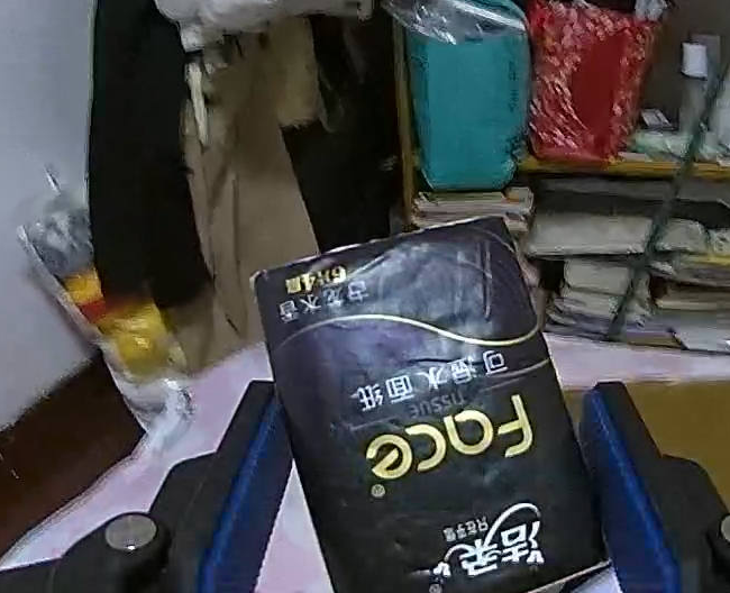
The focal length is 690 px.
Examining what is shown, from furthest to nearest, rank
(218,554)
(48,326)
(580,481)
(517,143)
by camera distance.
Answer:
(48,326) → (517,143) → (580,481) → (218,554)

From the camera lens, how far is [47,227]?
3.473ft

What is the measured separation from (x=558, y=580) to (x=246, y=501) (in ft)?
0.165

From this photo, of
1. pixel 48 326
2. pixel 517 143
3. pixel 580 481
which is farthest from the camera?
pixel 48 326

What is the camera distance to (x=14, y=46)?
1016mm

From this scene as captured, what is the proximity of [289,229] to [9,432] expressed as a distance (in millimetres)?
643

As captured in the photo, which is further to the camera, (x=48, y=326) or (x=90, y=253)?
(x=48, y=326)

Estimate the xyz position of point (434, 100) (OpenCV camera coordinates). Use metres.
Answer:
(0.104, -0.301, 1.037)

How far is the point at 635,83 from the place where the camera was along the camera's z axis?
987mm

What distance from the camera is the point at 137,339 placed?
1.152 metres

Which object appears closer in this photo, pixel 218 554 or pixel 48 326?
pixel 218 554

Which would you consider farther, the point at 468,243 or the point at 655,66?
the point at 655,66

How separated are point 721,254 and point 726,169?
0.515ft

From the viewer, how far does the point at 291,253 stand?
1.177m

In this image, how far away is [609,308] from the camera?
1.118 m

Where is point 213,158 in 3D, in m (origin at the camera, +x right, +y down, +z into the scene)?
(-0.244, -0.215, 1.077)

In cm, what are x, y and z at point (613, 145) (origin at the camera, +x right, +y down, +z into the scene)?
(39.3, -23.6, 103.2)

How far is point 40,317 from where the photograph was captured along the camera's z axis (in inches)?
46.15

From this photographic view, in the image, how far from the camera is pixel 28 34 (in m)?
1.038

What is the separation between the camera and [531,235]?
1155 mm

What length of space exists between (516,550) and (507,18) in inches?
39.38

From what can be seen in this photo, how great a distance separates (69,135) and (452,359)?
1.218 meters

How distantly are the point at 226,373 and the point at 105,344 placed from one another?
1.951 ft
